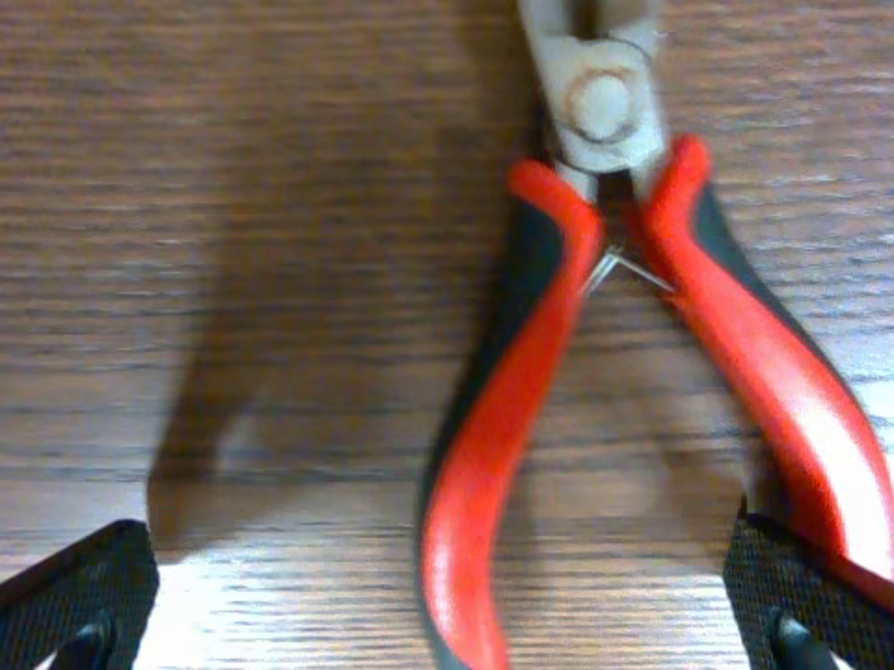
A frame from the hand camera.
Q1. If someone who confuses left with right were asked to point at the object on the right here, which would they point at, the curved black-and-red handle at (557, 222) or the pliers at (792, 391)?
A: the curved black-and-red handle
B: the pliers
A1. A

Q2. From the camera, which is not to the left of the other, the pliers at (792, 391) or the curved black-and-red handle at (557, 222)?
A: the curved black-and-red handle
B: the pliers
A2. B

